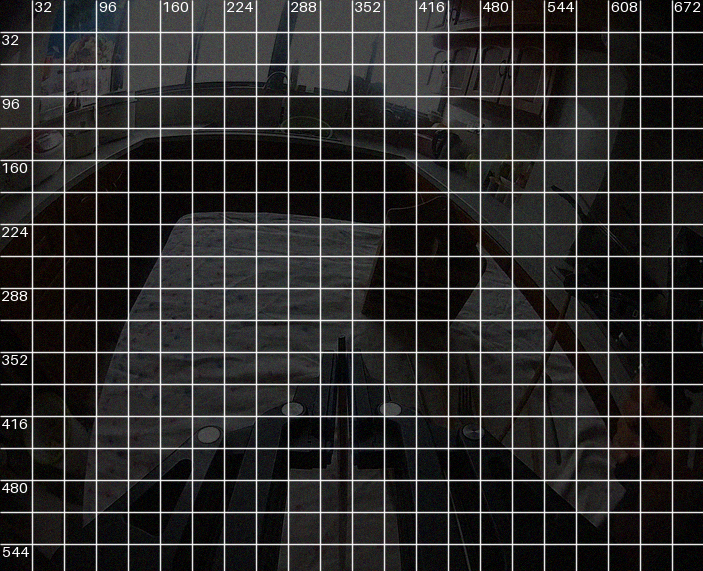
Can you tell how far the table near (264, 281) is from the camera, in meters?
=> Around 0.415 meters.
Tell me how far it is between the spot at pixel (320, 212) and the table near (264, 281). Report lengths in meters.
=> Around 1.156 meters.
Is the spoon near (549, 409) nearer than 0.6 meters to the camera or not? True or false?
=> True.
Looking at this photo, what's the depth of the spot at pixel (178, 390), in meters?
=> Around 0.248 meters.
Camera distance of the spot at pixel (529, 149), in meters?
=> Around 1.036 meters.
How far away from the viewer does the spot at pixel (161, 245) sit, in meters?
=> Around 1.414 meters.
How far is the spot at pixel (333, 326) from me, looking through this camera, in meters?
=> Around 0.374 meters.
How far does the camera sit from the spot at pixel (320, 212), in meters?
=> Around 1.493 meters.
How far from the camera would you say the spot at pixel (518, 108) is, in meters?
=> Around 0.794 meters.
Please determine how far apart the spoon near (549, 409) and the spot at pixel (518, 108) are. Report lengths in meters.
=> Around 1.186 meters.
